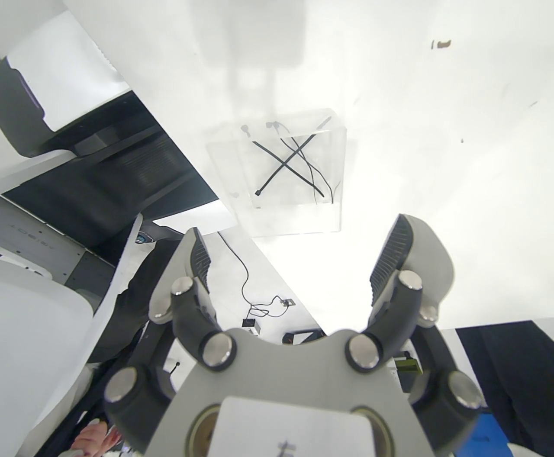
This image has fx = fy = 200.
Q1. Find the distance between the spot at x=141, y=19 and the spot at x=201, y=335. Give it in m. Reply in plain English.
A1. Taking depth into account, the spot at x=141, y=19 and the spot at x=201, y=335 are 0.181 m apart.

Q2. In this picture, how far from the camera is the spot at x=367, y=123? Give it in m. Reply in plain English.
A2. The spot at x=367, y=123 lies at roughly 0.156 m from the camera.

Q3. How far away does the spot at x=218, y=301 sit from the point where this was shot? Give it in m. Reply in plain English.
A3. The z-distance from the camera to the spot at x=218, y=301 is 1.743 m.

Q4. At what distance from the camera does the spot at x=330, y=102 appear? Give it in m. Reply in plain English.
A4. The camera is separated from the spot at x=330, y=102 by 0.147 m.

